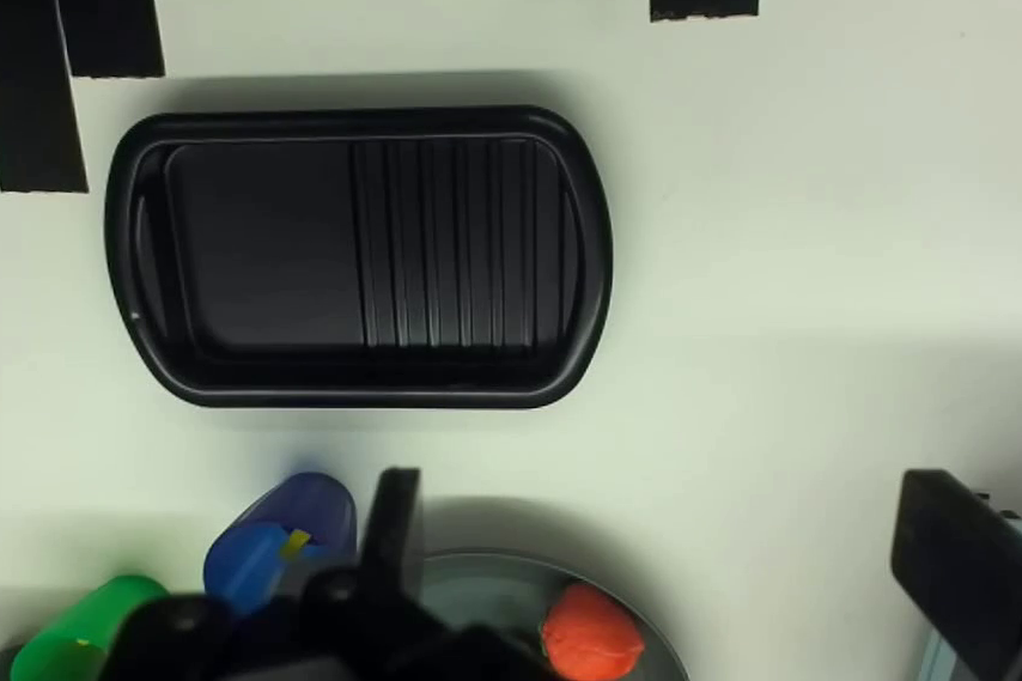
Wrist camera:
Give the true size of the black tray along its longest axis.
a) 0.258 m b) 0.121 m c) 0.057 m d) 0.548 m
a

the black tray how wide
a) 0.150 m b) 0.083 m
a

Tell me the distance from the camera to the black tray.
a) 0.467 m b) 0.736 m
a

